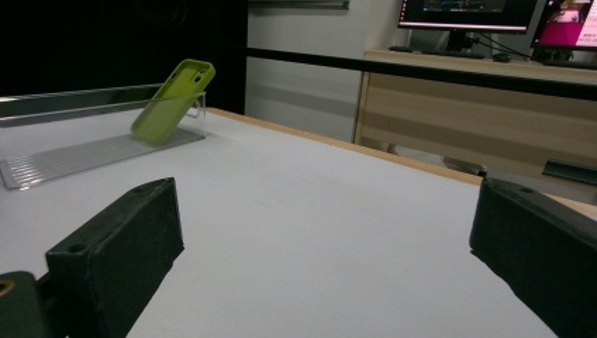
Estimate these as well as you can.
real distance pixel column 465, row 58 to pixel column 542, row 26 ... 42.4 centimetres
closer one (pixel column 521, row 310, pixel column 544, row 48) ... Pixel column 521, row 310
pixel column 17, row 106 → pixel column 51, row 85 length ... 102.9 centimetres
